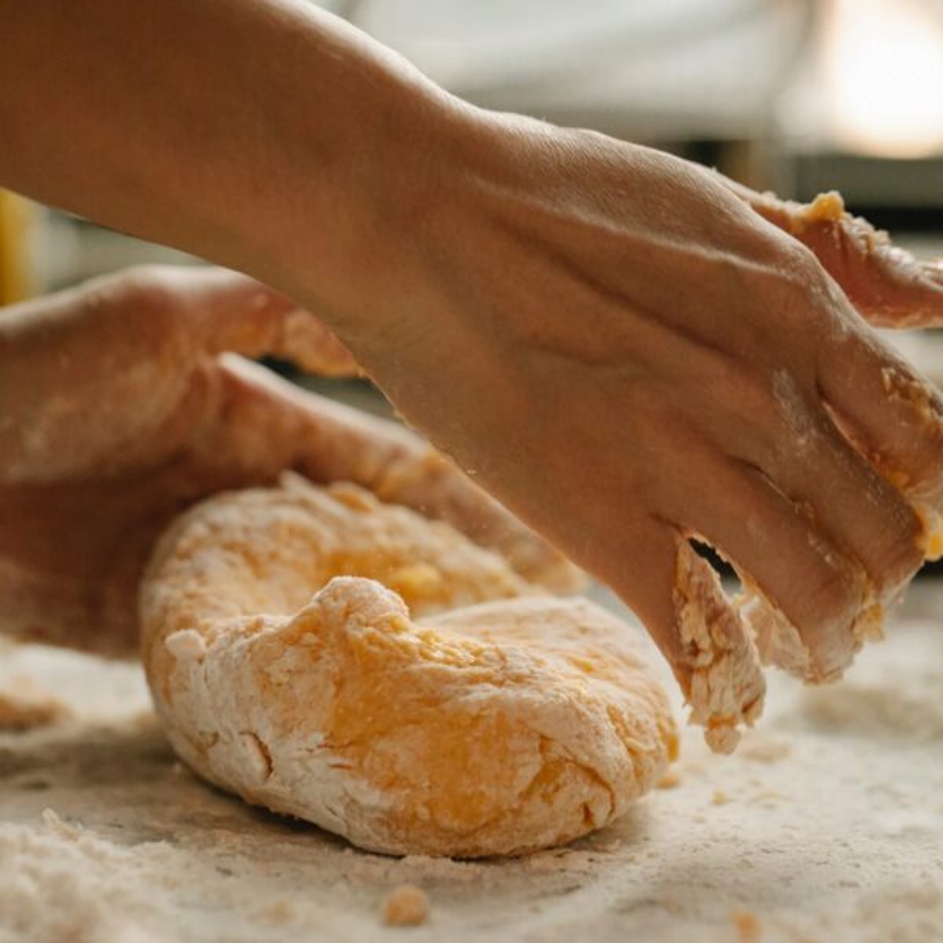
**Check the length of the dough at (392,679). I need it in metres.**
0.150 m

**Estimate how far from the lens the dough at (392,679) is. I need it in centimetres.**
52.3 cm

